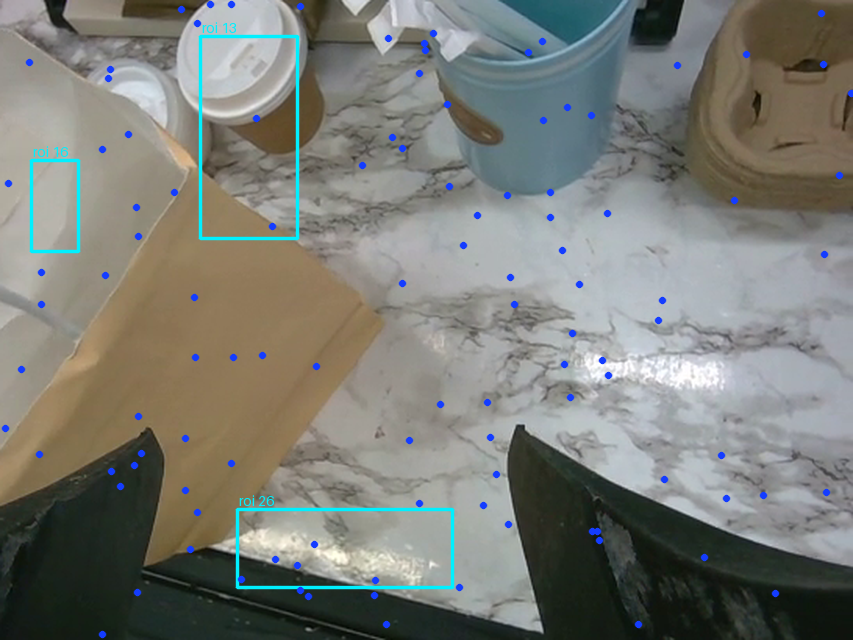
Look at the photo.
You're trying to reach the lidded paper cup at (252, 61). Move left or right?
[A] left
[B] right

A

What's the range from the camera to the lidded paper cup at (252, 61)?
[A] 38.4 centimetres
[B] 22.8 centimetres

A

